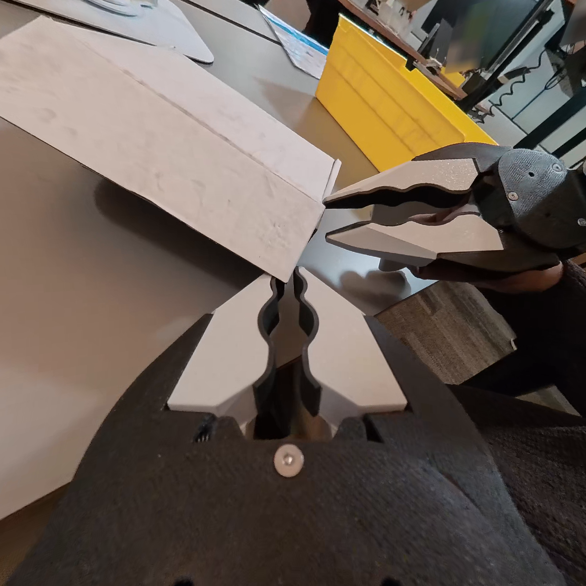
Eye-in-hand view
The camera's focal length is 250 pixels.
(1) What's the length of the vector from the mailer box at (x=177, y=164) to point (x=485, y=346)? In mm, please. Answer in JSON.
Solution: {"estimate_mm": 2105}
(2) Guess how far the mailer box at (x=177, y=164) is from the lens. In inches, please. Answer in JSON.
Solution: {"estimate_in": 4.3}
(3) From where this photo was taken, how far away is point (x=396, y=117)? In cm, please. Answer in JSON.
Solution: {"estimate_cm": 34.7}
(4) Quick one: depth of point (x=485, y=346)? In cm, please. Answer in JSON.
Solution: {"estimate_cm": 166.4}
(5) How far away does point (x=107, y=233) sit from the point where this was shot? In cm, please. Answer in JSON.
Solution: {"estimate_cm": 14.6}
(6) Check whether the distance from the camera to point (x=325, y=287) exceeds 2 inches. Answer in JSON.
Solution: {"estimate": true}
